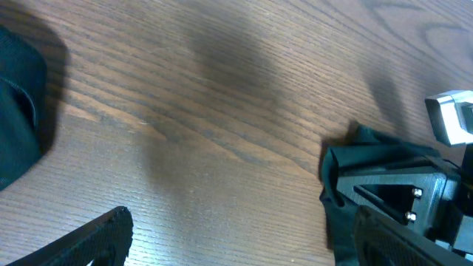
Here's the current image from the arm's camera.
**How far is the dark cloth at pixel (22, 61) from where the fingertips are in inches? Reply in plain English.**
The distance separating the dark cloth at pixel (22, 61) from the fingertips is 7.0 inches.

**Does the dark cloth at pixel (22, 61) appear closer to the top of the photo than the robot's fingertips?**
Yes.

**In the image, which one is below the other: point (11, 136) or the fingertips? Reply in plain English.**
In the image, the fingertips are below point (11, 136).

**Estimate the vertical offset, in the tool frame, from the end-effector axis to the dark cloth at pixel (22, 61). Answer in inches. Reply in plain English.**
The up/down move of the end effector in its own frame that lines it up with the dark cloth at pixel (22, 61) is 1.8 inches up.

